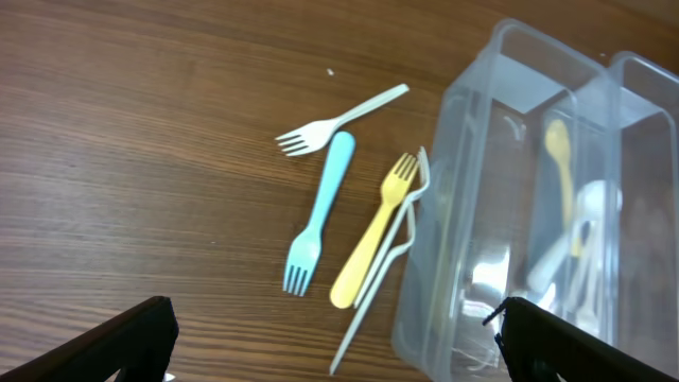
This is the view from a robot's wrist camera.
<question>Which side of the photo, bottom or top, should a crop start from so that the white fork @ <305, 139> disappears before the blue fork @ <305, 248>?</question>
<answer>top</answer>
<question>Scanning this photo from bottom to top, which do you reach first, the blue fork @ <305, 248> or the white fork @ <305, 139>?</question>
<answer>the blue fork</answer>
